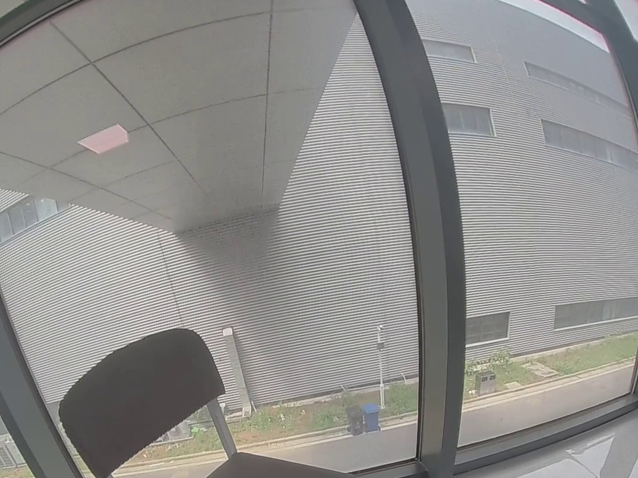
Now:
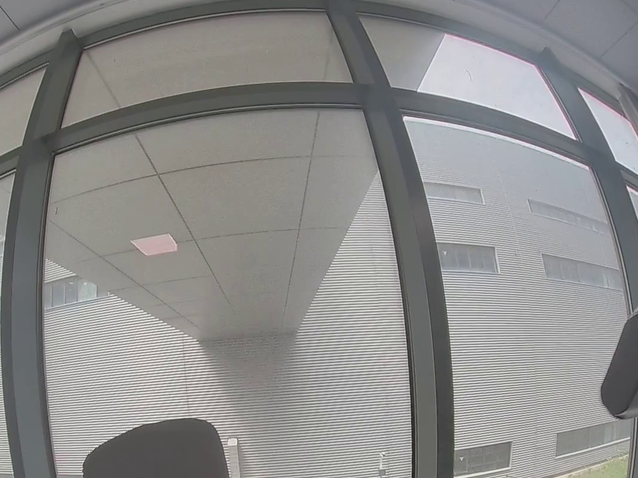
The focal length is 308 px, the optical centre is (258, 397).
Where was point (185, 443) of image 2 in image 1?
[170, 362]
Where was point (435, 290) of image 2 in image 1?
[440, 150]
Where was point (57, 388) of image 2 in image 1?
[25, 325]
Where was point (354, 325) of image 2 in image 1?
[345, 195]
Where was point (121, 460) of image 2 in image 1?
[99, 398]
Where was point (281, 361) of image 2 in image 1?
[264, 245]
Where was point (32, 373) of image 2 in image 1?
out of view
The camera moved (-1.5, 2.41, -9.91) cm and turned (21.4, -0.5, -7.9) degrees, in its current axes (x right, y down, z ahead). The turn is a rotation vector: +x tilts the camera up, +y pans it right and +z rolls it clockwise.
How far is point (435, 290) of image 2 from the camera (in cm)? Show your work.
Match in image 1: (440, 150)
Lens distortion: too large to triangulate
Depth ≈ 84.5 cm
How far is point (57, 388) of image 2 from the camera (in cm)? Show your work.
Match in image 1: (25, 325)
Lens distortion: too large to triangulate
Depth ≈ 107.3 cm
